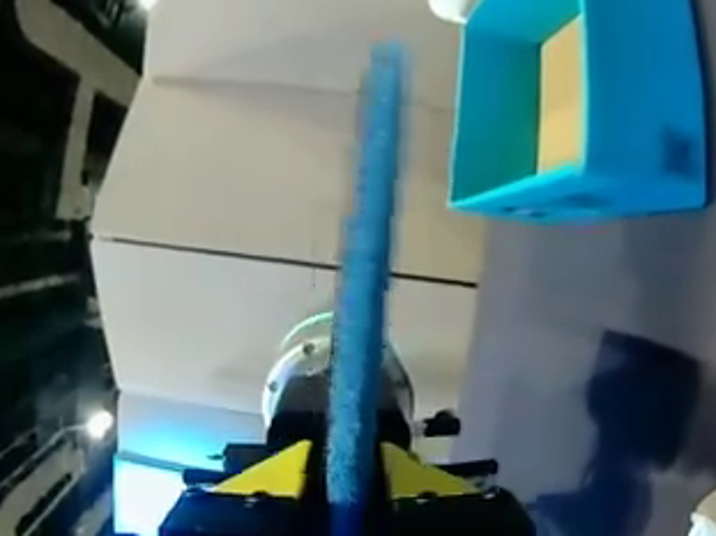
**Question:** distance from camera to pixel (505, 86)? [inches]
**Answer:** 27.1

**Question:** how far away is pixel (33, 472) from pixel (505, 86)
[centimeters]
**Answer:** 522.8

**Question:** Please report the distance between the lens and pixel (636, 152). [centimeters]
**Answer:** 33.1

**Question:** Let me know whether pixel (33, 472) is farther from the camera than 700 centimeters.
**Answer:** No

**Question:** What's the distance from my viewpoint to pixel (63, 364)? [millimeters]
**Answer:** 4465

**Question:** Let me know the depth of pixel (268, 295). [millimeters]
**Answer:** 1696

